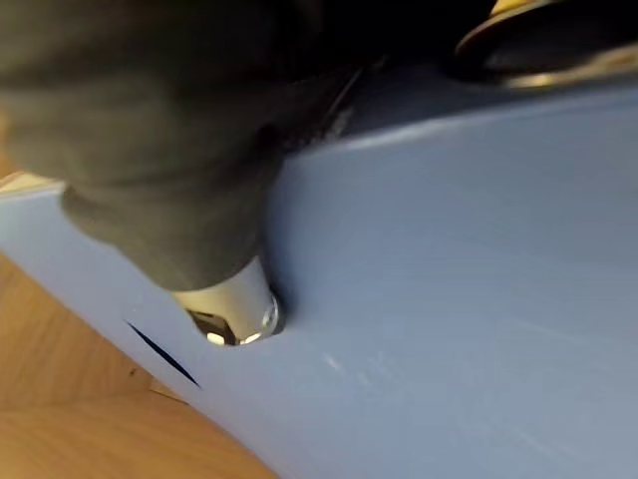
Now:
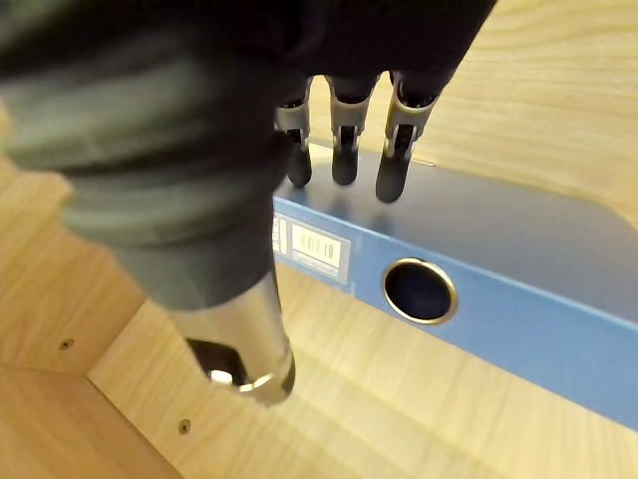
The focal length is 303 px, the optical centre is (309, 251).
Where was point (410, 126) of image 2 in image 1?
moved
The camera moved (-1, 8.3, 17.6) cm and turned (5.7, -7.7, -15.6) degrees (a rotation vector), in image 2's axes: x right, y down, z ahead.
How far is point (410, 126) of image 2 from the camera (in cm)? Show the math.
In image 1: it moved, so can't triangulate
Depth by eye ≈ 12.1 cm
